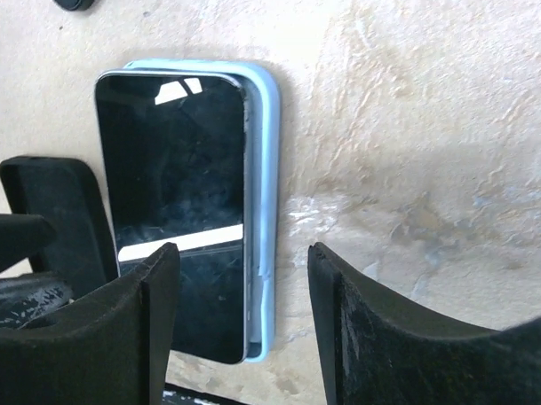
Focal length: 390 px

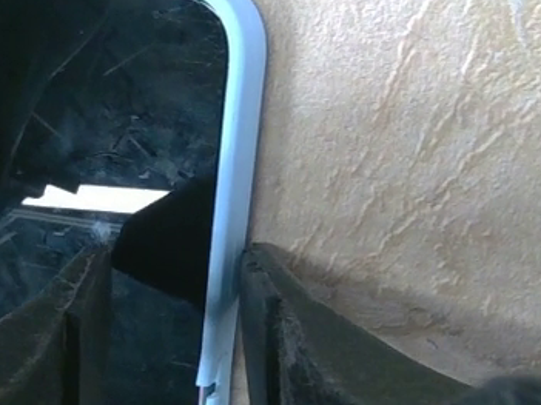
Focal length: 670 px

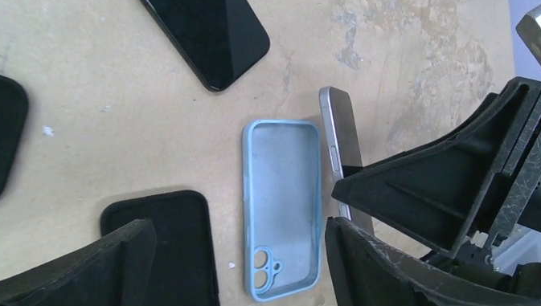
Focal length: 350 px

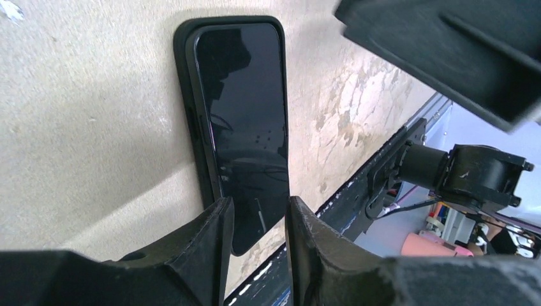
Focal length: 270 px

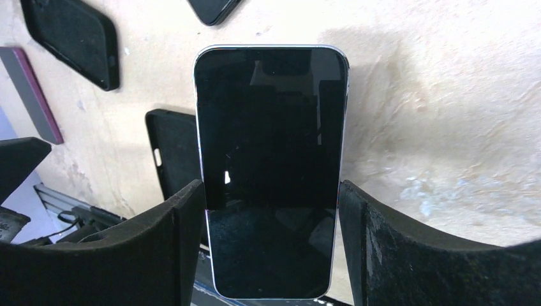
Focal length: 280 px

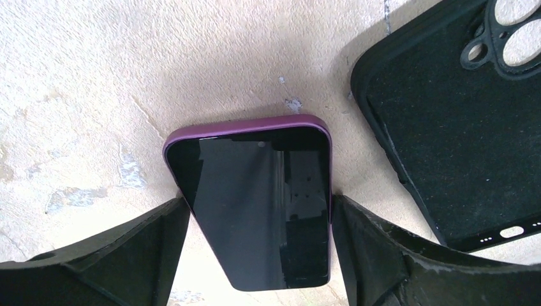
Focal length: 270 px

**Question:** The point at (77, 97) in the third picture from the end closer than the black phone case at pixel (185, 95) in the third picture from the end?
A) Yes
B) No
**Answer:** A) Yes

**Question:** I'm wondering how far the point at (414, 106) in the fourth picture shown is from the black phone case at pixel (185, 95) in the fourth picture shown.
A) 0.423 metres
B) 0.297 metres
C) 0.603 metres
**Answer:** A) 0.423 metres

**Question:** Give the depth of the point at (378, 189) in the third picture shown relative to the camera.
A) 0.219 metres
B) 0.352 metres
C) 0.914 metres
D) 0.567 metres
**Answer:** A) 0.219 metres

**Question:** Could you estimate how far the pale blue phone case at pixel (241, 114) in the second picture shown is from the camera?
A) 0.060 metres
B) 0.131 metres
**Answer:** B) 0.131 metres

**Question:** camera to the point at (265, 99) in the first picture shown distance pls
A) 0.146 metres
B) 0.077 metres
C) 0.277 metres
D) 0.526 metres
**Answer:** A) 0.146 metres

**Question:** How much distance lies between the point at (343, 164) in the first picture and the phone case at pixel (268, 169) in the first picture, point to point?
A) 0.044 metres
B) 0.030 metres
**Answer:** B) 0.030 metres

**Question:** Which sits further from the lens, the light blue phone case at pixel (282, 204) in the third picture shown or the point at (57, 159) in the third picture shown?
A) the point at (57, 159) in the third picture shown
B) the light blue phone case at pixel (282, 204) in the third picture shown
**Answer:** B) the light blue phone case at pixel (282, 204) in the third picture shown

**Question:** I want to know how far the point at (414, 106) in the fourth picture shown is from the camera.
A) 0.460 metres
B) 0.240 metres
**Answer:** A) 0.460 metres

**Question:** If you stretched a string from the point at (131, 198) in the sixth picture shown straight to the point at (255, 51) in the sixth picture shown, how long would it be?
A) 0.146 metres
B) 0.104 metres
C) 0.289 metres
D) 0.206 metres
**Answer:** B) 0.104 metres

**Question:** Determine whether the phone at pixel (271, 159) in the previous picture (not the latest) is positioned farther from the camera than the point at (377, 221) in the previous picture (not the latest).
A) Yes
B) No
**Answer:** A) Yes

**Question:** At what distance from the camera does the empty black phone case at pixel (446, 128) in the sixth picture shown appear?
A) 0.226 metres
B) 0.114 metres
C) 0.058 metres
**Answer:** B) 0.114 metres

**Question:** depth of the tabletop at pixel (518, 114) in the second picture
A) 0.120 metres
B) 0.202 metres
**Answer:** A) 0.120 metres

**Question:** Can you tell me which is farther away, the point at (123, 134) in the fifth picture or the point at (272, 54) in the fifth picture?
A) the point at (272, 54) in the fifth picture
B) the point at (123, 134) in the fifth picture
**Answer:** B) the point at (123, 134) in the fifth picture

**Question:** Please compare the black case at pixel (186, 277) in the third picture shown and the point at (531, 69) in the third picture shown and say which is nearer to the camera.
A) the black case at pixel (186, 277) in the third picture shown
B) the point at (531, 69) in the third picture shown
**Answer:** A) the black case at pixel (186, 277) in the third picture shown

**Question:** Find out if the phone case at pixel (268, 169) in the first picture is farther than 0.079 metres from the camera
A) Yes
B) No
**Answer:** A) Yes

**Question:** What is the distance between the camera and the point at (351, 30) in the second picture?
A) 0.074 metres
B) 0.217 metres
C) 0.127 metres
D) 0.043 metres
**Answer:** C) 0.127 metres

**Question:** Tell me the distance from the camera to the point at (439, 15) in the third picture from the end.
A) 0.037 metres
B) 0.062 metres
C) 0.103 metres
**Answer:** C) 0.103 metres

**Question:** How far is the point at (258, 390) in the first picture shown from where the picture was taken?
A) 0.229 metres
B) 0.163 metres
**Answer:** A) 0.229 metres

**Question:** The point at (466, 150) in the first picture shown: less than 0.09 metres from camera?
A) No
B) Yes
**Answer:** A) No

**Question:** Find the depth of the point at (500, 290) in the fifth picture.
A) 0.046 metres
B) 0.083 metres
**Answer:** A) 0.046 metres

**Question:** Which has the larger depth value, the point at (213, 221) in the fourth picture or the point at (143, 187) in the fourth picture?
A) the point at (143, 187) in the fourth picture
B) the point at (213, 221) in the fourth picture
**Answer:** A) the point at (143, 187) in the fourth picture

